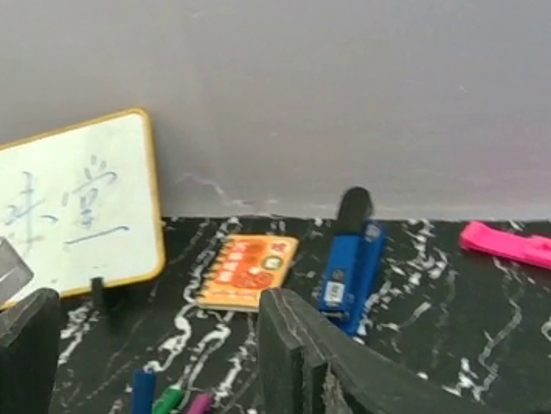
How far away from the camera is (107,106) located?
2.404ft

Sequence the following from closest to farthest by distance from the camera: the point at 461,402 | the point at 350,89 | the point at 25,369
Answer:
the point at 461,402 → the point at 25,369 → the point at 350,89

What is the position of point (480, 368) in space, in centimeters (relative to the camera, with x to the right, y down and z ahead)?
(15.3, 12.2, 47.9)

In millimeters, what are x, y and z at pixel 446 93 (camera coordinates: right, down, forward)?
(153, -103, 586)

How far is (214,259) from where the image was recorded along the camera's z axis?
670mm

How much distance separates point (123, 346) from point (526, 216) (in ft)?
1.340

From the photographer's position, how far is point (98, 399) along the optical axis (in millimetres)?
539

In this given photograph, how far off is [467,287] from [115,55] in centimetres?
44.5

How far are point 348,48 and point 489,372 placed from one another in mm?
310

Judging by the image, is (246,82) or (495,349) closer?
(495,349)

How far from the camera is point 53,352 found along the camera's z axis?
0.434 ft

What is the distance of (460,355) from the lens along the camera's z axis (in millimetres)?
492

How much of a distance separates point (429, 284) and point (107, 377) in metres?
0.308

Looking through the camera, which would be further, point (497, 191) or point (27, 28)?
point (27, 28)

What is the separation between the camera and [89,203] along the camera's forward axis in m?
0.678

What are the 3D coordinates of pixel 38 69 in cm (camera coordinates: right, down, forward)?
(-29.5, -17.2, 73.3)

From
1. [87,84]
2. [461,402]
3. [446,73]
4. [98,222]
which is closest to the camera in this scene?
[461,402]

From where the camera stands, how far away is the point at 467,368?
1.579ft

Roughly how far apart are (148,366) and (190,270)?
0.135 metres

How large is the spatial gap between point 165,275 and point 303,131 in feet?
0.713

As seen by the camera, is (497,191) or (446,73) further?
(497,191)

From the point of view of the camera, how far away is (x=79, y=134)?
0.715 m

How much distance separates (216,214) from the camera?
745 millimetres
